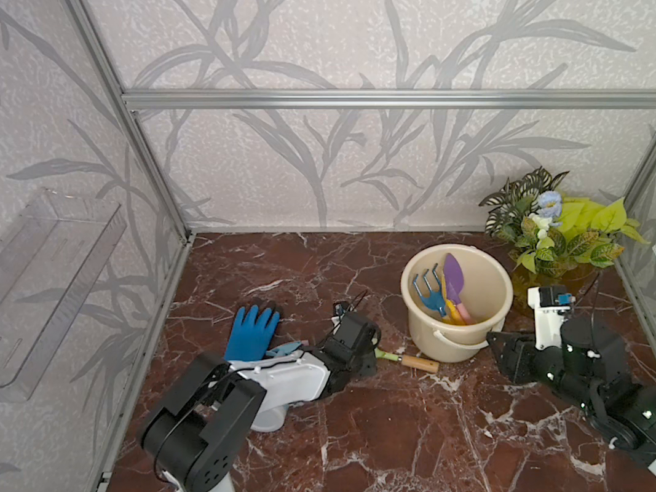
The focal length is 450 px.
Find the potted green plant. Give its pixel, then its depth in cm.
(555, 235), 92.2 cm
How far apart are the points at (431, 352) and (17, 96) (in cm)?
86.3
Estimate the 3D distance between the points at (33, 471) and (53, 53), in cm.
71.5
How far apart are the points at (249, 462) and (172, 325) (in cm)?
38.6
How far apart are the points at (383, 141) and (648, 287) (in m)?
0.756
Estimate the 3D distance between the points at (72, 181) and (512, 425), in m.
0.962
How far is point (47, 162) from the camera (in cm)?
78.2
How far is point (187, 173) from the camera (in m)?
1.129
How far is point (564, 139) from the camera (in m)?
1.070
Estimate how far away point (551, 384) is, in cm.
61.9
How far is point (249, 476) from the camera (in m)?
0.832
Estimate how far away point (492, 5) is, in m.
0.849
